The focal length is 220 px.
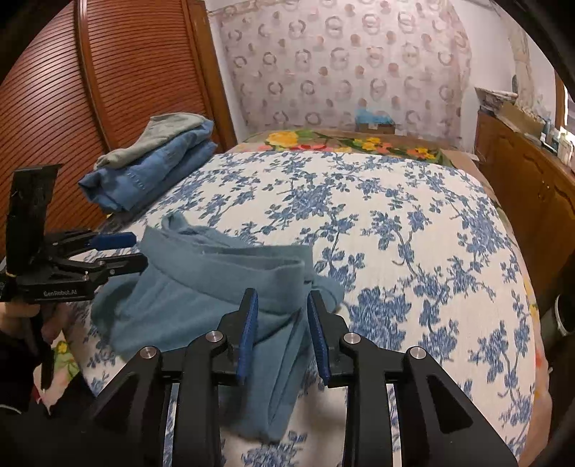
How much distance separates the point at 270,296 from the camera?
0.15 metres

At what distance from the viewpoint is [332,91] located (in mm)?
1636

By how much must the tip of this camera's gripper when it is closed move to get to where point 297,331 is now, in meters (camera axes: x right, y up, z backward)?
(0.009, -0.025, -0.007)

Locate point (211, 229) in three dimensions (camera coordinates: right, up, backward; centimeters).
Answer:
(-8.2, 1.0, -25.1)

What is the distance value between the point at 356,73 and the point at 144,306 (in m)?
2.11

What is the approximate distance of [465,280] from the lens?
5.79 inches

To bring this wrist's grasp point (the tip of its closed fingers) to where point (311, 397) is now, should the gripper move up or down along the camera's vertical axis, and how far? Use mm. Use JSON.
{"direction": "down", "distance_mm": 66}

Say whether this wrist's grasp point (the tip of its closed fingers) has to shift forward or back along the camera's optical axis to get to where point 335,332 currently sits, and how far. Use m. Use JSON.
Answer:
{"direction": "back", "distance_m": 0.047}

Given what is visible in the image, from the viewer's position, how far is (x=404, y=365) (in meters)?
0.06

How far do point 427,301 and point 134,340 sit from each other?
0.25m

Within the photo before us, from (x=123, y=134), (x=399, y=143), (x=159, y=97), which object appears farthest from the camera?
(x=399, y=143)

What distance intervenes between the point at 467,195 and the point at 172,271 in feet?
1.26

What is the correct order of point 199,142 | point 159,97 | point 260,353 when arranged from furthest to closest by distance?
point 159,97, point 199,142, point 260,353

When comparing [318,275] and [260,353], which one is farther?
[318,275]

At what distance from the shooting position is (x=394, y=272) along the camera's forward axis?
6.86 inches

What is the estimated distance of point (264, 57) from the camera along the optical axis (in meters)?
1.57

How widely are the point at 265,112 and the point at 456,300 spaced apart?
2.32m

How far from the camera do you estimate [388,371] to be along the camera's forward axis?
0.06m

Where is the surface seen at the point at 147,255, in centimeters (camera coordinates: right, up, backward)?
(-15.0, -1.9, -21.5)

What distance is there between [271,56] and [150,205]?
6.657 ft

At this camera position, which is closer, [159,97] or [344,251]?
[344,251]

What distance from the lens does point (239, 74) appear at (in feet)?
5.79

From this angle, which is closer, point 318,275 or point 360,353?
point 360,353

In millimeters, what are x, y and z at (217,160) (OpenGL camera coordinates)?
(-140, 171, -453)

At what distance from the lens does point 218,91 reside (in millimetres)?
1836

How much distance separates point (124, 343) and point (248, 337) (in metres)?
0.15

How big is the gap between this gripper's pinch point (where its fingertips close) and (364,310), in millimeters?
70
